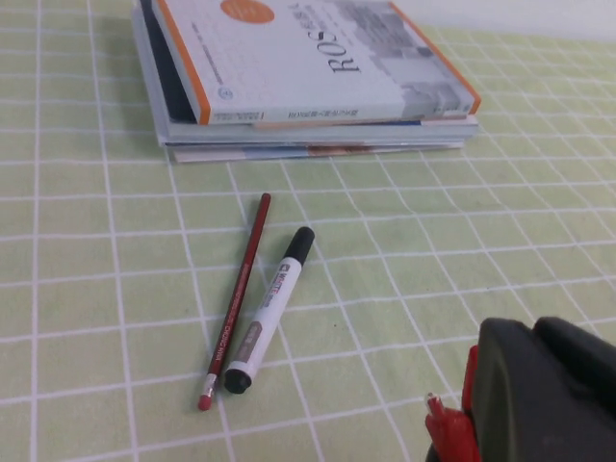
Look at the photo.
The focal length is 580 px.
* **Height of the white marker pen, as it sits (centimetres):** 1.7
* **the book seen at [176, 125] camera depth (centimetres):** 45.0
